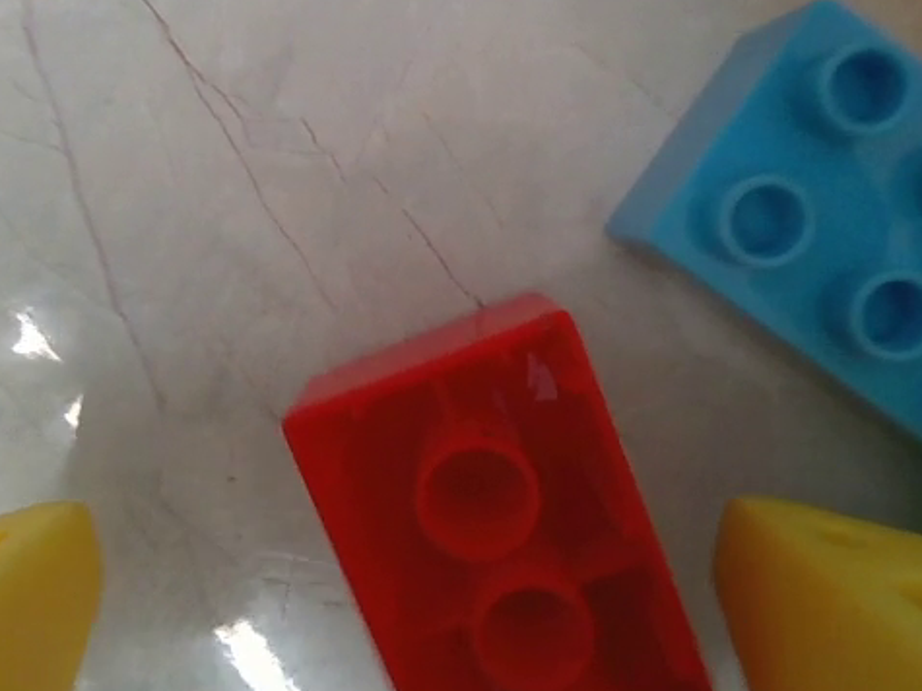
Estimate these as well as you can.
If this photo were flipped top-to-bottom, on which side of centre would the light blue lego near (868, 228) be: right or left?
Answer: right
If the light blue lego near (868, 228) tows the red lego near (497, 532) behind it, which way is the pair heading in the image, right or left?
Answer: right
